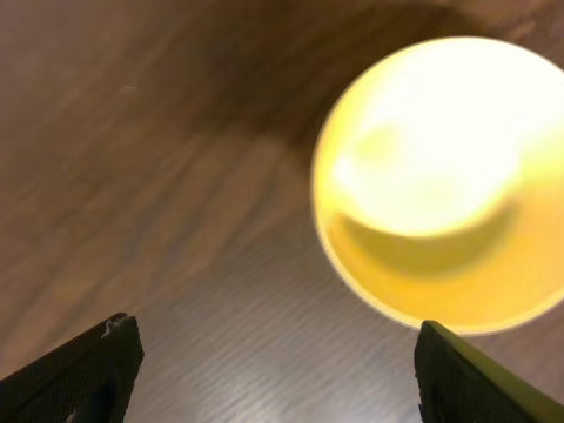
The distance from the camera to point (x=89, y=317) comes out to 21 cm.
Point (x=364, y=364) lies at roughly 20 cm from the camera.
A string stretched from point (x=93, y=65) to point (x=80, y=321) would measure 14 cm.
The estimated depth of point (x=80, y=321) from the camera is 21 cm.
The camera sees point (x=310, y=328) at a depth of 20 cm.
Point (x=288, y=326) sits 20 cm from the camera.
The camera is separated from point (x=239, y=149) by 20 cm.
